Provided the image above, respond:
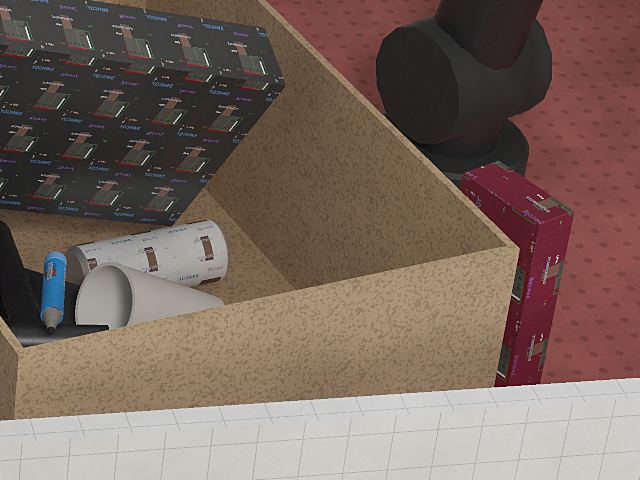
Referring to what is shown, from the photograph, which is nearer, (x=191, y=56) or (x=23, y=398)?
(x=23, y=398)

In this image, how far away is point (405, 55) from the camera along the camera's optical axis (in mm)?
2412

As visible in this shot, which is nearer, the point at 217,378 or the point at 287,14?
the point at 217,378

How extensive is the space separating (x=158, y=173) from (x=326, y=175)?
13.7 centimetres

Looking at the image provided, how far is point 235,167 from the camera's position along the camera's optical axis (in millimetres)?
2356

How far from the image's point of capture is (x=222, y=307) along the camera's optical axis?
1.88m

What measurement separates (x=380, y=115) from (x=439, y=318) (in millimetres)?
215

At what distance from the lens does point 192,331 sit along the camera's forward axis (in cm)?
186.7

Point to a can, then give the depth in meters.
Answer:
(159, 254), 2.234 meters

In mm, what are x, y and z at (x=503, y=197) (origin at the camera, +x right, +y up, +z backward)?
(144, 33, -2124)

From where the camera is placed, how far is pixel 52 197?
218.5 cm

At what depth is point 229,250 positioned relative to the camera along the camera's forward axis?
7.436ft

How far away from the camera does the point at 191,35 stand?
2.13 meters

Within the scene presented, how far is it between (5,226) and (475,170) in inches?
16.18

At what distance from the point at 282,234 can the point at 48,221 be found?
0.681 ft

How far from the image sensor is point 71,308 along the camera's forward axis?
217.7 cm

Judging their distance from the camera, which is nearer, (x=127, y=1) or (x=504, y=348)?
(x=504, y=348)

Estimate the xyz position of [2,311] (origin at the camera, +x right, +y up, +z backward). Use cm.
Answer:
(-25.3, -5.7, -215.6)
